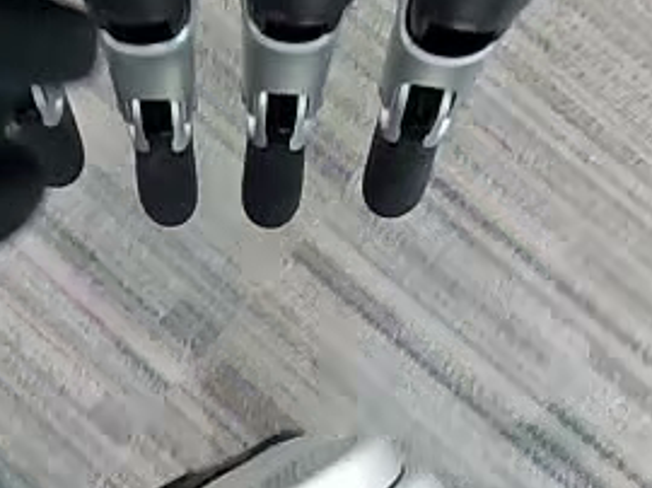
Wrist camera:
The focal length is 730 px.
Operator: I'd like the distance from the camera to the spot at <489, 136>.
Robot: 0.600 metres
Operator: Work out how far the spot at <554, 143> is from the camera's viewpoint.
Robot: 0.602 metres
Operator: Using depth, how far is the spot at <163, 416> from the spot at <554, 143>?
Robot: 0.361 metres
